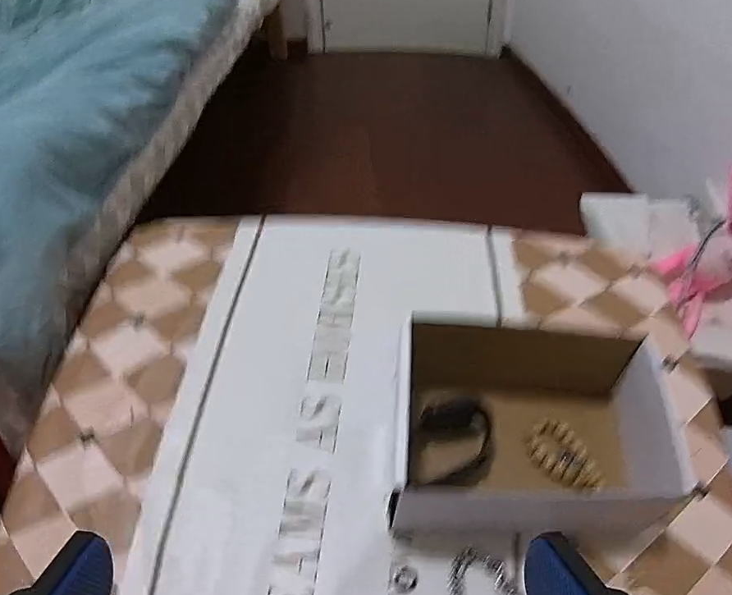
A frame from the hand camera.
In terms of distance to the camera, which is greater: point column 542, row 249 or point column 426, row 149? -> point column 426, row 149
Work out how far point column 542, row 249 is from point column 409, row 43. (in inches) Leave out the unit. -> 85.2
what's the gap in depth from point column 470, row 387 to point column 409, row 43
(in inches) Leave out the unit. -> 75.2
